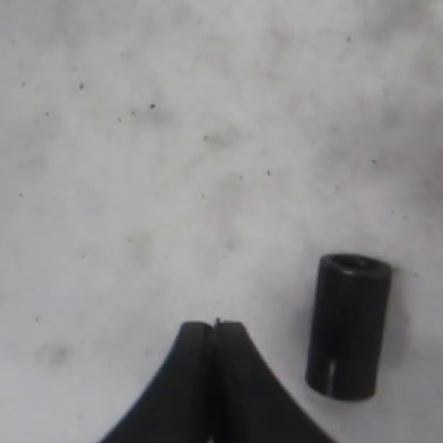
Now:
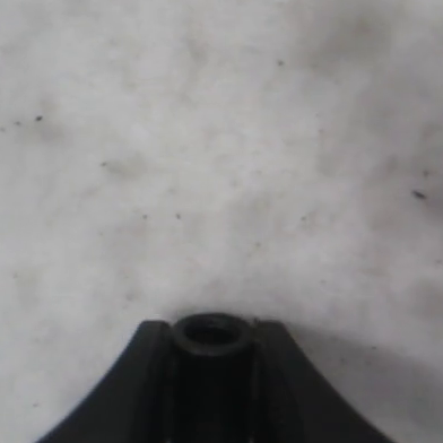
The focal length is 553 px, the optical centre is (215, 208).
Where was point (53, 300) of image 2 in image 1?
[164, 257]
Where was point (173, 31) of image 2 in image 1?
[259, 24]
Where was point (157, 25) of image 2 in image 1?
[246, 21]
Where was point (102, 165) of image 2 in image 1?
[204, 139]
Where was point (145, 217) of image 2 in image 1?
[241, 176]
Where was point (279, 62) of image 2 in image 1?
[348, 39]
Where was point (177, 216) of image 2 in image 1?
[269, 172]
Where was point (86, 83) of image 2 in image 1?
[189, 73]
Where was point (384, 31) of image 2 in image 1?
[428, 6]
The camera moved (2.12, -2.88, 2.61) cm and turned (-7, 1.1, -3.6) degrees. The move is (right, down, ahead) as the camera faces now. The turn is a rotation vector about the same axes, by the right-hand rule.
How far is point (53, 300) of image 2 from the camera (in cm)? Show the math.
In image 1: (164, 257)
Lens distortion: small
With the camera's turn undone = (164, 257) rotated by (7, -1.1, 3.6) degrees = (153, 186)
Parallax in y = 186 - 300 = -114 px
Pixels from centre = 186 - 208 = -22 px
Depth = (focal length * move down - pixels from centre * move ahead) / parallax = (553 * (-2.88) - (-22) * 2.61) / (-114) = (-1592.64 - (-57.42)) / (-114) = -1535.22 / (-114) = 13.5 cm
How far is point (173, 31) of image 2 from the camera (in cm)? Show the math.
In image 1: (259, 24)
Lens distortion: small
With the camera's turn undone = (259, 24) rotated by (7, -1.1, 3.6) degrees = (264, -51)
Parallax in x = 264 - 173 = 91 px
Pixels from centre = 264 - 215 = 49 px
Depth = (focal length * move right - pixels from centre * move ahead) / parallax = (553 * 2.12 - 49 * 2.61) / 91 = (1172.36 - 127.89) / 91 = 1044.47 / 91 = 11.5 cm
